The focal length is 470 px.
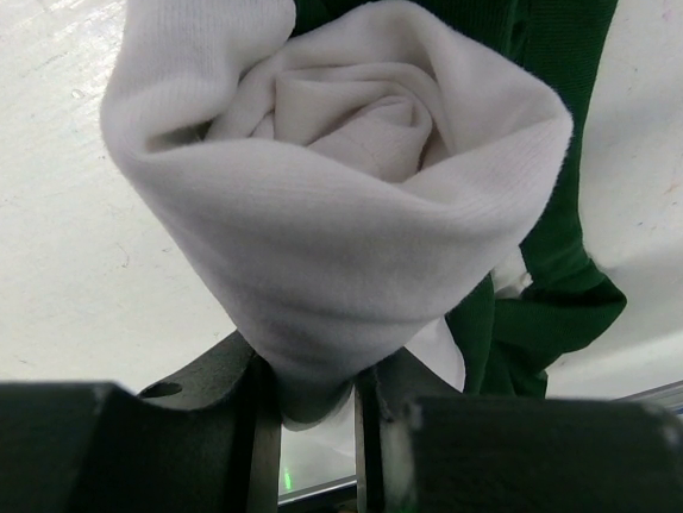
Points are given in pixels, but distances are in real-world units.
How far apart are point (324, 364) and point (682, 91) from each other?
0.133m

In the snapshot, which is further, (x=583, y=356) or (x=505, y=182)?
(x=583, y=356)

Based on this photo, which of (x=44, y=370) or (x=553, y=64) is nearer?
(x=553, y=64)

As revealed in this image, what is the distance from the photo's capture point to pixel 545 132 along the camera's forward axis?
7.9 centimetres

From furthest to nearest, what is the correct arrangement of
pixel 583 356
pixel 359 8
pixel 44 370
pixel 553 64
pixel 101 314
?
pixel 583 356 → pixel 44 370 → pixel 101 314 → pixel 553 64 → pixel 359 8

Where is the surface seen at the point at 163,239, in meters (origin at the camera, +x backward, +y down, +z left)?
(-0.149, -0.005, 0.057)

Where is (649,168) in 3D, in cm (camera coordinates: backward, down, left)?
(-15.8, -3.0, -10.6)

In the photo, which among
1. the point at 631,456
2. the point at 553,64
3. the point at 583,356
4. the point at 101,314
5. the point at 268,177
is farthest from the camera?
the point at 583,356

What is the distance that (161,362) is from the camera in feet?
0.684

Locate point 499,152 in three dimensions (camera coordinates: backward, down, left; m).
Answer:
(-0.079, -0.018, -0.027)

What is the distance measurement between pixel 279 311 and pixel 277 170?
0.084 feet

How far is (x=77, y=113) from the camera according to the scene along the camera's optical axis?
0.111m

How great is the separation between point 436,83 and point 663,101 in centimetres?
8.6

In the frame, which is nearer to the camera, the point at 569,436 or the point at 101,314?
the point at 569,436

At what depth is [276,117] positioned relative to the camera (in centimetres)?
10.0

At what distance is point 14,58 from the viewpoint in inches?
3.91

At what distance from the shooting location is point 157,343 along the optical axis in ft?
0.642

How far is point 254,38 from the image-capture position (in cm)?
8.8

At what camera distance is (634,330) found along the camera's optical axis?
264mm

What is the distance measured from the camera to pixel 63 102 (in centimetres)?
10.8

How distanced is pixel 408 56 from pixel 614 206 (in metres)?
0.117

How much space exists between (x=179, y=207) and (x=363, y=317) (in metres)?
0.035

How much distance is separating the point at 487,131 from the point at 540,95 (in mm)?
11
